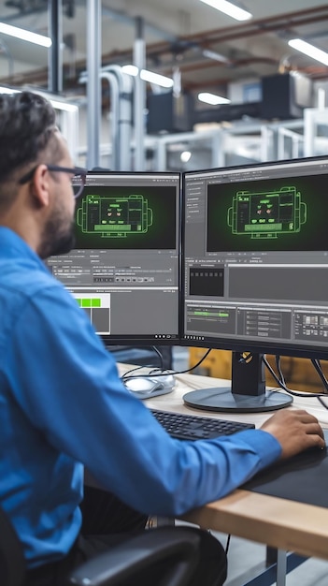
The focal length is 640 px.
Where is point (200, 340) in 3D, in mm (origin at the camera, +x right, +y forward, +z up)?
(89, 1551, -115)

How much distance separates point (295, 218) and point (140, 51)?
4768 millimetres

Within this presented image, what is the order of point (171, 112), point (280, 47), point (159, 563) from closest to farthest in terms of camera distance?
point (159, 563) → point (171, 112) → point (280, 47)

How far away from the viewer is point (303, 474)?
103 centimetres

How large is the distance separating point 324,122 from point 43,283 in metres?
4.71

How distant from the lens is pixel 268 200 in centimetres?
141

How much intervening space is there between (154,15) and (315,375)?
19.7ft

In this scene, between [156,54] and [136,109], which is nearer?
[136,109]

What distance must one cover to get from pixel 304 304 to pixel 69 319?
0.70 meters

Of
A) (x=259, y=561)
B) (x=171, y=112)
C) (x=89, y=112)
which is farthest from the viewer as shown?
(x=171, y=112)

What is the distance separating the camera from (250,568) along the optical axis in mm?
2141

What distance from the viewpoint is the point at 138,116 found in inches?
204

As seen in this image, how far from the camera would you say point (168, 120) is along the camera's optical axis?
684 cm

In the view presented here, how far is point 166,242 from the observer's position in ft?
5.16

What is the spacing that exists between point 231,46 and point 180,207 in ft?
24.7

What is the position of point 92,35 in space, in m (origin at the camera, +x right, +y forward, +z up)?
(-0.50, 4.48, 1.81)

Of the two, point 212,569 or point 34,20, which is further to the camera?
point 34,20

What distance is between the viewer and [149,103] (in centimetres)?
705

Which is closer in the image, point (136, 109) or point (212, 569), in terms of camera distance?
point (212, 569)

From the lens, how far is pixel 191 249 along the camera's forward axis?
5.10 ft

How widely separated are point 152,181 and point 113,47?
7.64 meters

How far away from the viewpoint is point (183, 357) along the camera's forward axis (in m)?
4.96

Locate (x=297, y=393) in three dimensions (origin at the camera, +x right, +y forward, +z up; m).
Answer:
(0.34, 1.60, -0.25)
